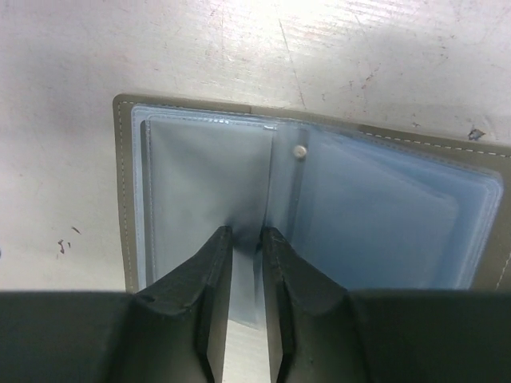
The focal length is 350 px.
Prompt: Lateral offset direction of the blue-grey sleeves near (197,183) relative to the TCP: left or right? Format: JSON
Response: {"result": "left"}

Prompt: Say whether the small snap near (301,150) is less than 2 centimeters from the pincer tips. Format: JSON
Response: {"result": false}

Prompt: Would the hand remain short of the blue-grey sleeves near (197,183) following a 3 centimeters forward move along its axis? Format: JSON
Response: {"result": false}

